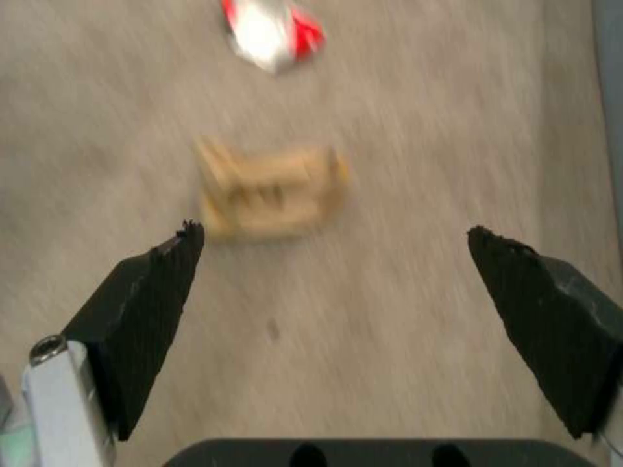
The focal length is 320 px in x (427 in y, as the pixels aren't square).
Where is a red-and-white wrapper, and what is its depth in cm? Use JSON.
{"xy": [272, 33], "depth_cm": 48.1}
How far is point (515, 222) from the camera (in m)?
0.454
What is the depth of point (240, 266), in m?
0.353
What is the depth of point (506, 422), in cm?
33.9
